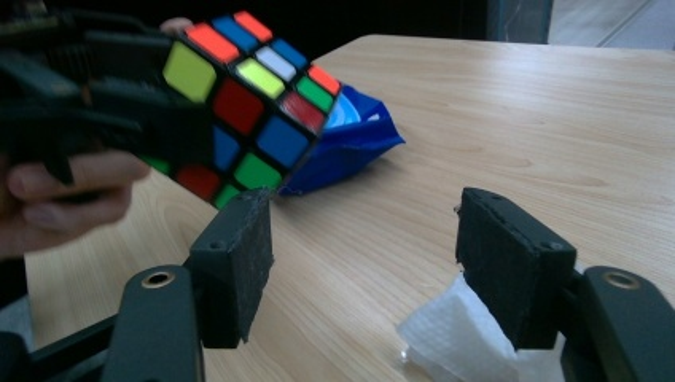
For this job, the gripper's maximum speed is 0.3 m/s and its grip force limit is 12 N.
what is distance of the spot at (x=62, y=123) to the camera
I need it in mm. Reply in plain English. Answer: 114 millimetres.
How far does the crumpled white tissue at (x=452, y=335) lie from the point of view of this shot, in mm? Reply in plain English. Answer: It's roughly 175 millimetres from the lens.
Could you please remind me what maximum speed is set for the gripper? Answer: The gripper's maximum speed is set to 0.3 m/s.
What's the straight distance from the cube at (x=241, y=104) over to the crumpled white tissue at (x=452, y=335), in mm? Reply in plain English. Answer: Roughly 149 millimetres.
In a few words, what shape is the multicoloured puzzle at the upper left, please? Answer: A cube
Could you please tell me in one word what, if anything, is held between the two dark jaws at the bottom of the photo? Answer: Nothing
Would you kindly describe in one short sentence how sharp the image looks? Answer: The image is somewhat soft and slightly blurry.
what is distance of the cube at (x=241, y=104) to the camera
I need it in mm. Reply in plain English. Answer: It's 115 millimetres away.
